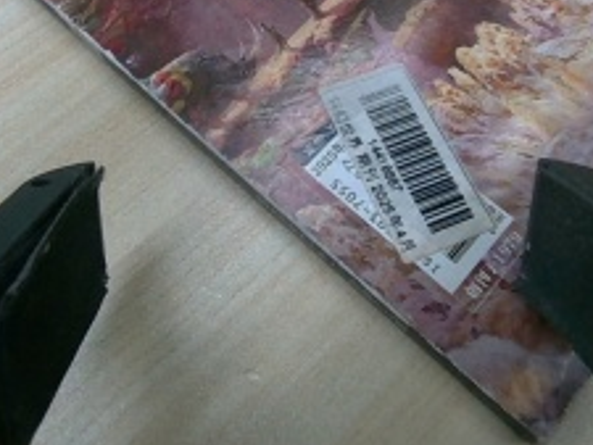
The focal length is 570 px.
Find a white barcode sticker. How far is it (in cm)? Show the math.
Position in the image: (433, 214)
Edge pixels: (365, 78), (449, 245)
Size in pixels = sqrt((449 - 365)^2 + (245 - 78)^2) = 187 px
Physical size ≈ 3.8 cm
Depth = focal length * physical size / size in pixels = 570 * 3.8 / 187 = 11.6 cm
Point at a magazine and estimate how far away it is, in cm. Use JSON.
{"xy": [415, 14], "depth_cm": 12.8}
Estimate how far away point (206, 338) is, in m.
0.107
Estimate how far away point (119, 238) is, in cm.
11.6
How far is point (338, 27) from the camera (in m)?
0.127
